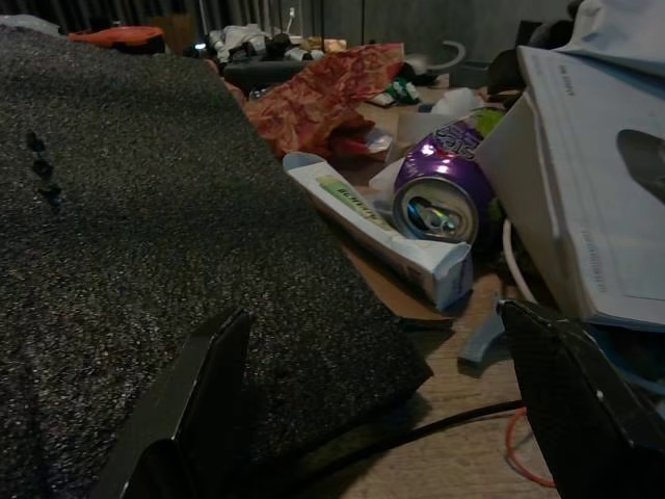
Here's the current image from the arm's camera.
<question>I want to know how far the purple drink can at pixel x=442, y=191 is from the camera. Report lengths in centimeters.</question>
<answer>Roughly 22.6 centimeters</answer>
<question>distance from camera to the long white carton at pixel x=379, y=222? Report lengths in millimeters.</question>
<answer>Roughly 223 millimeters</answer>
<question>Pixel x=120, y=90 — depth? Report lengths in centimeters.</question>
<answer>Roughly 21.4 centimeters</answer>
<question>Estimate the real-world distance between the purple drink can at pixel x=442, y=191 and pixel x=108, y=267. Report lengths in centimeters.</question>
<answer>Roughly 16.2 centimeters</answer>
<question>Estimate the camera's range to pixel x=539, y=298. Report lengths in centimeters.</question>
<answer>Roughly 20.6 centimeters</answer>
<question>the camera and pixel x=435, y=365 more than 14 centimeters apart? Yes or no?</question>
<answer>Yes</answer>
